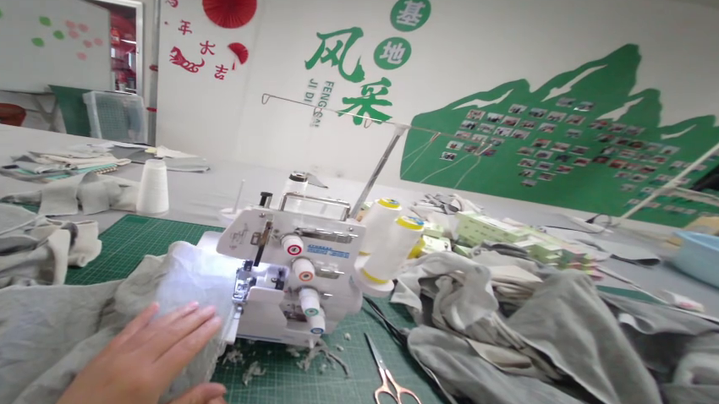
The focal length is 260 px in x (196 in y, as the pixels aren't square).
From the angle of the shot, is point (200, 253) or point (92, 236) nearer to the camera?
point (200, 253)

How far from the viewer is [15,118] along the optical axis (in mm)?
2225

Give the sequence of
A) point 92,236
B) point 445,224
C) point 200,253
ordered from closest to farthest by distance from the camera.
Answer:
point 200,253, point 92,236, point 445,224

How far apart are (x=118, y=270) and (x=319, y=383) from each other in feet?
1.251

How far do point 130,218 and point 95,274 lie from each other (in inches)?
8.72

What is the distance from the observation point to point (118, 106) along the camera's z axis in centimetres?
187.2

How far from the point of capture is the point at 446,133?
12.102 feet

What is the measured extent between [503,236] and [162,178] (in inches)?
35.65

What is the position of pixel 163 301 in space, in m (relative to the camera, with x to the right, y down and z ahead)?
(-0.207, 0.145, 0.239)

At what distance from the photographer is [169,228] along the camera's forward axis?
0.514 m

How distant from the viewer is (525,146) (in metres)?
4.269

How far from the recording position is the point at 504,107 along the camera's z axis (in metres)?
3.591

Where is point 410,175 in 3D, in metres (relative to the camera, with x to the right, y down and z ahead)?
(0.599, -0.452, 3.712)

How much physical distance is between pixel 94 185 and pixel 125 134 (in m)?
2.581

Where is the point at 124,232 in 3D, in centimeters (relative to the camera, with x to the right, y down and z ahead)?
(-49.3, 8.9, 44.3)

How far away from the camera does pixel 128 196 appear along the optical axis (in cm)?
58.2

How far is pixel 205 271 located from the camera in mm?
304

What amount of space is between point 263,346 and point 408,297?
29.4cm

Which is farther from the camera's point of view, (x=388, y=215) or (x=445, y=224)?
(x=445, y=224)

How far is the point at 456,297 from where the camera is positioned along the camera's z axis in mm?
515

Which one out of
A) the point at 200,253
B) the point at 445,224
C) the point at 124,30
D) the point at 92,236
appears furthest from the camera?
the point at 124,30

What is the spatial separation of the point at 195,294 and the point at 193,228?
0.354 m
